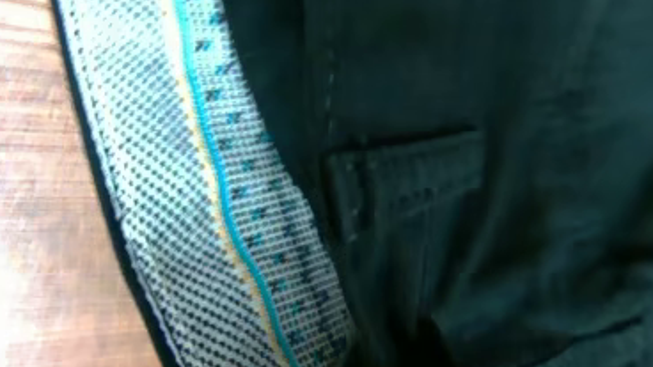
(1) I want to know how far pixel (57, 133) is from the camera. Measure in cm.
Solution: Its depth is about 13.4 cm.
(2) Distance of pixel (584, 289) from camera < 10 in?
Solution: yep
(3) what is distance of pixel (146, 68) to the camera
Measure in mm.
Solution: That's 128 mm.
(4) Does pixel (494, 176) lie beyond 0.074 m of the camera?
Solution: yep
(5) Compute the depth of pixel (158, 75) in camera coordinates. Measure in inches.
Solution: 5.1 in, roughly.
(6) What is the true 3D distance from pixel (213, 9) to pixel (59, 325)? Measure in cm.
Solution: 8.8 cm or so.
